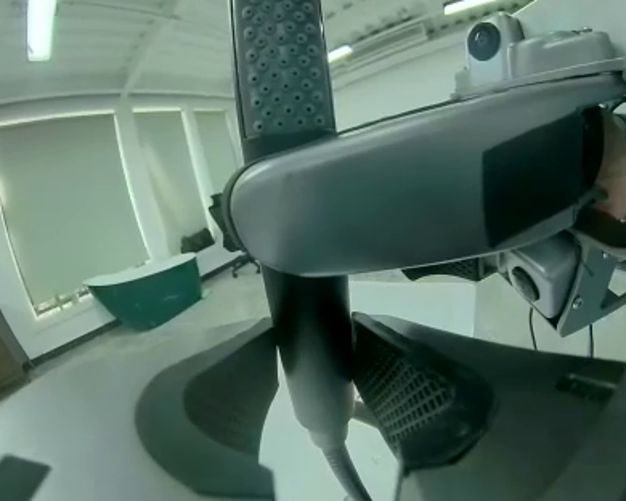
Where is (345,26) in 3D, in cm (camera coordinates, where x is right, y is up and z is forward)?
(39.8, 244.8, 194.8)

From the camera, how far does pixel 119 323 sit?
250.9 centimetres

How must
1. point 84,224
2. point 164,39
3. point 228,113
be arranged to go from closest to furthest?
point 164,39
point 84,224
point 228,113

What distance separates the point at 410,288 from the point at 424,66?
3.529 m

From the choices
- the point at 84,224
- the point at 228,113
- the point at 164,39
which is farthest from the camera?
the point at 228,113

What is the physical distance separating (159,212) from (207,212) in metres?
0.729

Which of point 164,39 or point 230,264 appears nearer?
point 164,39

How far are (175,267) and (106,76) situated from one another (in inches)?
97.37

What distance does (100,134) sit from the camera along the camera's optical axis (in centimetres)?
220.1

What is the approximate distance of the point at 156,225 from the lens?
9.589ft

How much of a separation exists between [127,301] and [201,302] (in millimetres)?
864

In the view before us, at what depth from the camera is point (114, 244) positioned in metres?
2.571

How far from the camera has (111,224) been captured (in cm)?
251.2

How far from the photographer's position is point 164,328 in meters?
2.369

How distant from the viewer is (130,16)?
114.6 cm

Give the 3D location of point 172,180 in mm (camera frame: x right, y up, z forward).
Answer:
(-2005, 915, 3038)

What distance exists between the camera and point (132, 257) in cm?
276.5

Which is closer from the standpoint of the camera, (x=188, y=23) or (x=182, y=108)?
(x=188, y=23)

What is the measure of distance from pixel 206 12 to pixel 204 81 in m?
1.531

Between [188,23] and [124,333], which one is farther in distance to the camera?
[124,333]

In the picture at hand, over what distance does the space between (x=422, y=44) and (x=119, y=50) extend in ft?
12.769

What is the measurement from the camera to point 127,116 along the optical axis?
7.785 feet

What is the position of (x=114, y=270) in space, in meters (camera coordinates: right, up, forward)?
(-2.463, -0.378, 2.595)
